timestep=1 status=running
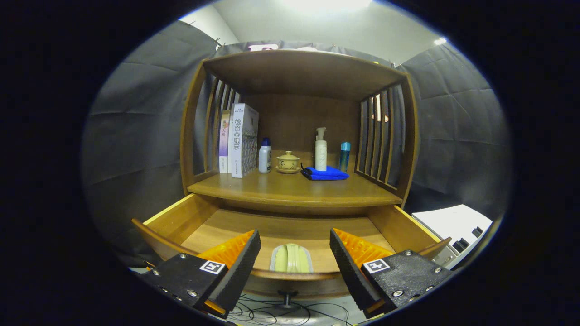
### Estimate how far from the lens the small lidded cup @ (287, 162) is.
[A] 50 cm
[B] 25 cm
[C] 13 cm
A

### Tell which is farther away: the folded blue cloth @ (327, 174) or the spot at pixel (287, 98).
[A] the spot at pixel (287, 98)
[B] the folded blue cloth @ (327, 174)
A

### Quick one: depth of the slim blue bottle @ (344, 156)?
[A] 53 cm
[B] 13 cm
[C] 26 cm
A

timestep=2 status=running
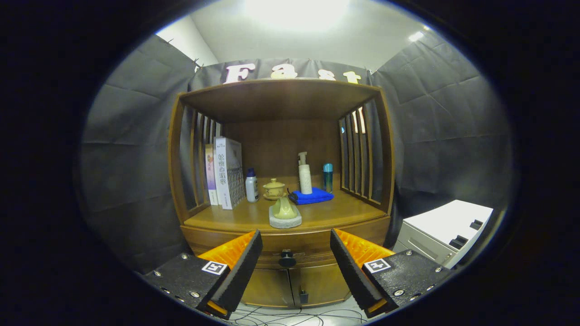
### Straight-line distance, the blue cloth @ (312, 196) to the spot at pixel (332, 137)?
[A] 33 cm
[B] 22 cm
A

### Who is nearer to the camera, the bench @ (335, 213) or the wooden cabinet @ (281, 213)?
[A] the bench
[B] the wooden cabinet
B

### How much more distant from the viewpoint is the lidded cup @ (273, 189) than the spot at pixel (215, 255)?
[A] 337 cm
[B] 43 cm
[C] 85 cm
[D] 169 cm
B

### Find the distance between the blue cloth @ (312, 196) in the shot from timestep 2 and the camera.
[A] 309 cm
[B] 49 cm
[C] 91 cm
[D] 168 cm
B

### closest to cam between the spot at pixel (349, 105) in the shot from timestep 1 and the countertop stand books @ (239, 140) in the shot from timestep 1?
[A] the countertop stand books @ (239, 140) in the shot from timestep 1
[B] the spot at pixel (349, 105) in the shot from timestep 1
A

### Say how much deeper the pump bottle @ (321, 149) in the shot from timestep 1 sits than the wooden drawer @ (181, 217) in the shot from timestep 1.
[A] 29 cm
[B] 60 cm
A

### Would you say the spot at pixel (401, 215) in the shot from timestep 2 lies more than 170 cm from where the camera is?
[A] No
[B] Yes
A

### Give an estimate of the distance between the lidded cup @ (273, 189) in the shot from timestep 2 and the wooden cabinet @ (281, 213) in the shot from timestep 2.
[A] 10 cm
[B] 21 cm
B

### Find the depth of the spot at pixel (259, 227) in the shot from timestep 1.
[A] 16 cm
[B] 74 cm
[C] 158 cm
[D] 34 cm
D

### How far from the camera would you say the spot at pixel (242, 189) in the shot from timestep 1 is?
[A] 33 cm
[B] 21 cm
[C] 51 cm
A

